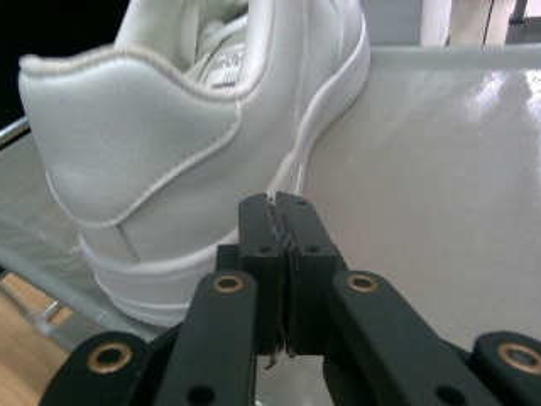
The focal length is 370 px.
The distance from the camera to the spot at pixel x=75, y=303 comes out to 15.4 centimeters.
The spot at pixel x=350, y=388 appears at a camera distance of 6.7 centimeters.
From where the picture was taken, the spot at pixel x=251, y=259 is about 7.9 centimeters away.
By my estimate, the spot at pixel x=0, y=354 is 35.7 centimeters from the camera.
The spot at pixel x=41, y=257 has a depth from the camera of 17.8 centimeters.
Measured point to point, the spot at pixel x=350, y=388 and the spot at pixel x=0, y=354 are 43.1 centimeters apart.
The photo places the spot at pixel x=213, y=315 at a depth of 6.2 centimeters.
